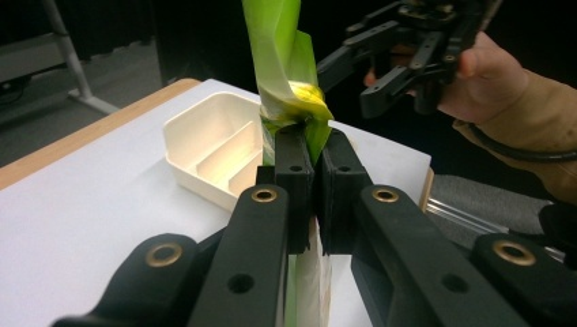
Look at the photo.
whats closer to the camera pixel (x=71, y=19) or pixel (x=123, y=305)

pixel (x=123, y=305)

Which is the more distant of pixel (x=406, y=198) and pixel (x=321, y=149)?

pixel (x=321, y=149)

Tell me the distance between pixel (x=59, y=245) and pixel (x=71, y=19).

219.1 centimetres

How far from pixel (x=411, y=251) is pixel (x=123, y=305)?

5.3 centimetres

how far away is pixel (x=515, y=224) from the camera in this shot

120.5 centimetres

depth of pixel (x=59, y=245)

34.2 centimetres

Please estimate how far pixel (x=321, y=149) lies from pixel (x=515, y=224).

146.6 centimetres

